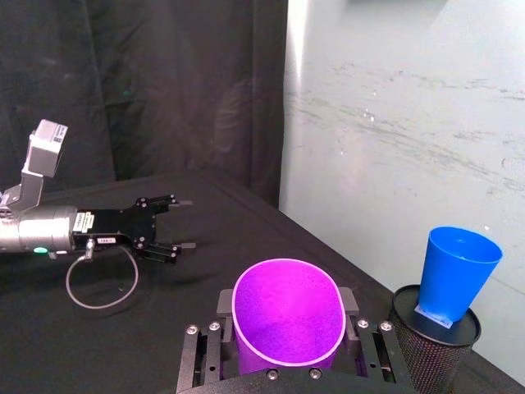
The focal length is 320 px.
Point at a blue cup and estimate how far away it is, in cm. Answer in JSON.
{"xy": [458, 285], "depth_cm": 30.0}
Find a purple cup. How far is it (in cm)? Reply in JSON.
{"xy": [287, 303], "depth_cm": 16.9}
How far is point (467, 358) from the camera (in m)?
0.397
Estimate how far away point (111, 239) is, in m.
0.408
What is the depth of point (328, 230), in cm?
103.3
